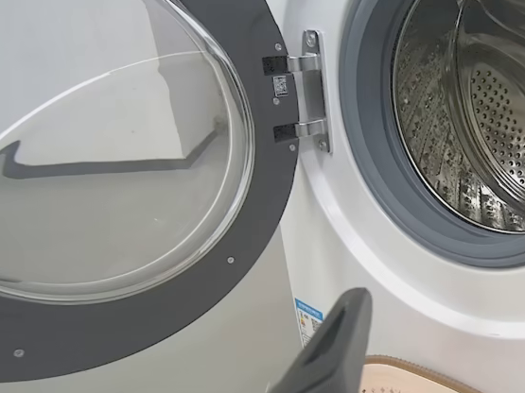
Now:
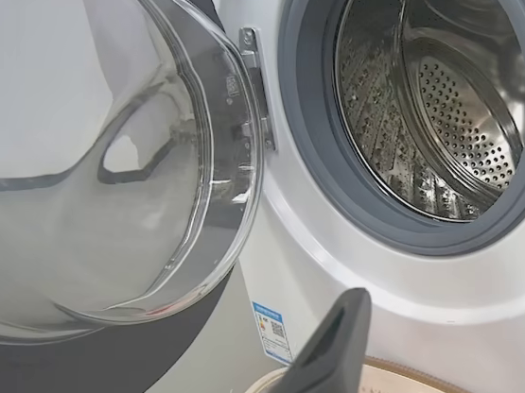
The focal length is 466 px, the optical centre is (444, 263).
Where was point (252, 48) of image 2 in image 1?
[314, 50]
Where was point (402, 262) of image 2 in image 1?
[447, 270]
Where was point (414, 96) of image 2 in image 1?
[465, 102]
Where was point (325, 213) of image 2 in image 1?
[374, 217]
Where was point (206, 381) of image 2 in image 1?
[244, 372]
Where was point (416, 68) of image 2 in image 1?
[468, 74]
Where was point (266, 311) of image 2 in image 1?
[307, 308]
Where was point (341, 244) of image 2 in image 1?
[388, 248]
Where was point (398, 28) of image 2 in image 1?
[454, 34]
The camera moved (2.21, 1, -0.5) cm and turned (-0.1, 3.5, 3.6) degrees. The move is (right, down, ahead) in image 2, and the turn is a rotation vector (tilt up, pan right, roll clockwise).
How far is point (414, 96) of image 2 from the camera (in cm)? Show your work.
Same point in image 1: (465, 102)
Lens distortion: small
Corrected for the turn = (465, 102) rotated by (0.1, -3.5, -3.6) degrees = (426, 101)
Disparity in x = 426 - 414 = 12 px
Pixels from centre = 426 - 444 = -18 px
Depth = (focal length * move right - pixels from centre * move ahead) / disparity = (466 * 2.21 - (-18) * (-0.5)) / 12 = (1029.86 - 9) / 12 = 1020.86 / 12 = 85.1 cm
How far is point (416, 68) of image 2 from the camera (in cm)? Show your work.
Same point in image 1: (468, 74)
Lens distortion: small
Corrected for the turn = (468, 74) rotated by (0.1, -3.5, -3.6) degrees = (428, 73)
Disparity in x = 428 - 416 = 12 px
Pixels from centre = 428 - 444 = -16 px
Depth = (focal length * move right - pixels from centre * move ahead) / disparity = (466 * 2.21 - (-16) * (-0.5)) / 12 = (1029.86 - 8) / 12 = 1021.86 / 12 = 85.2 cm
